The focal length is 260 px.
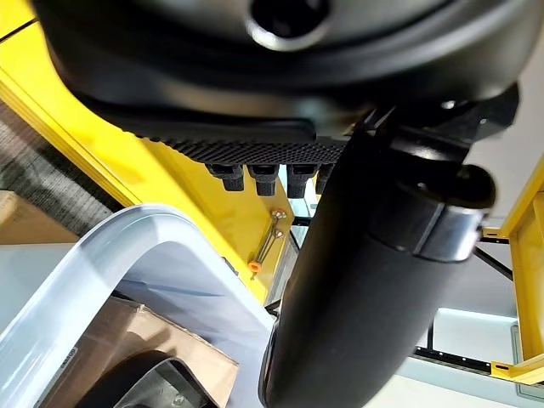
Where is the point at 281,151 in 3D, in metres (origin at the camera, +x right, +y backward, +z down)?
(0.000, -0.083, -0.021)

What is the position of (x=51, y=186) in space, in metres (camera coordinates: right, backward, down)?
(-0.483, -0.534, -0.059)

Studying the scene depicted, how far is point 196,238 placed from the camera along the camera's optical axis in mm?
217

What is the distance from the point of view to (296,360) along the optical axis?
0.08m

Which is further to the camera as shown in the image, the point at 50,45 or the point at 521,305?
the point at 521,305

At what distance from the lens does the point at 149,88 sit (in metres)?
0.05

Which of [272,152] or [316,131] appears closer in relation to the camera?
[316,131]

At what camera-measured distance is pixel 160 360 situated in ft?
0.83

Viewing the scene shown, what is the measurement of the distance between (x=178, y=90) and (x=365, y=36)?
3.5 cm

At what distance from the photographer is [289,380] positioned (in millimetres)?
81

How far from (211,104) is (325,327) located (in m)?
0.06

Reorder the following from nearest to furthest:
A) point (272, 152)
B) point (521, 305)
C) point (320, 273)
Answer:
point (320, 273) → point (272, 152) → point (521, 305)

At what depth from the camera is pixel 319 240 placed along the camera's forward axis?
64 millimetres

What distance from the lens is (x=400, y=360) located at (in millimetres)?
69

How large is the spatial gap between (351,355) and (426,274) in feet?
0.10

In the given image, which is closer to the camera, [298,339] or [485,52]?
[485,52]

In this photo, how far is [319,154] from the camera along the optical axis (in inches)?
3.37

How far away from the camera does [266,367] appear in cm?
9.5

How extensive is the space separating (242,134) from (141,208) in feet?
0.50

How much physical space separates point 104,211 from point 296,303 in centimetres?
70.5

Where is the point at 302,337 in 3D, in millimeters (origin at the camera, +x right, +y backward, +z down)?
(5, -72, 34)

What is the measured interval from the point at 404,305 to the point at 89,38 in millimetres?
79

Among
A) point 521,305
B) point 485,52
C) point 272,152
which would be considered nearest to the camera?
point 485,52
